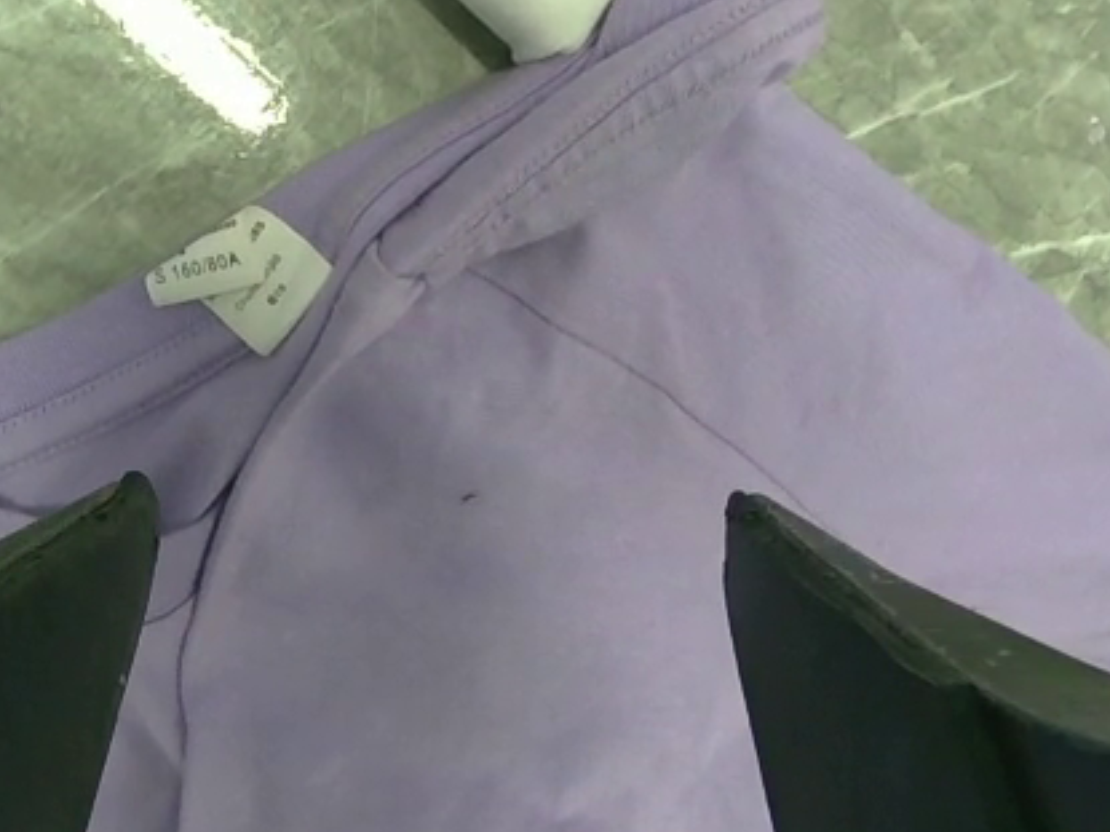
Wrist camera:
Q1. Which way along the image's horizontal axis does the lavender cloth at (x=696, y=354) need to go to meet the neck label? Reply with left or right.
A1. left

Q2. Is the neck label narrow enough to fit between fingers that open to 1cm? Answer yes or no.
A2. no

